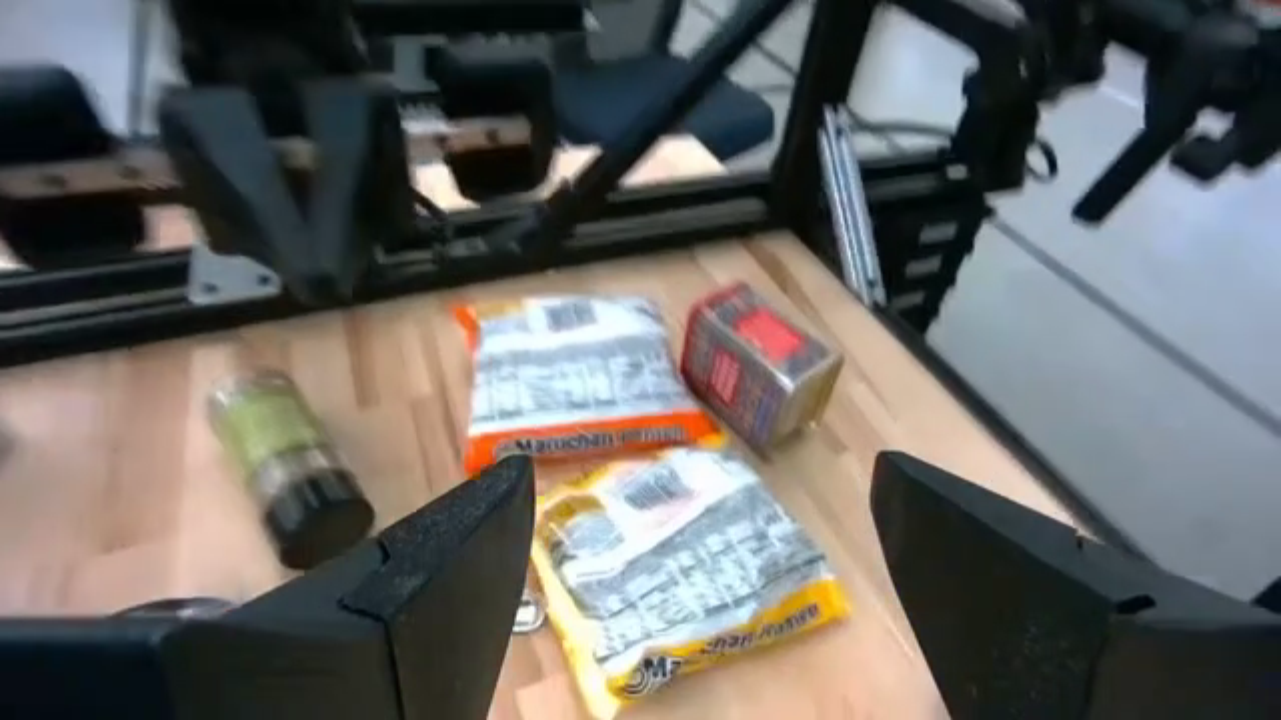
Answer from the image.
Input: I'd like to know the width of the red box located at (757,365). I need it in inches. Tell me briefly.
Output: The true width of the red box located at (757,365) is 3.7 inches.
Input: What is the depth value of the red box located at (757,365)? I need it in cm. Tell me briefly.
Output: The red box located at (757,365) sits 35.3 centimeters from the camera.
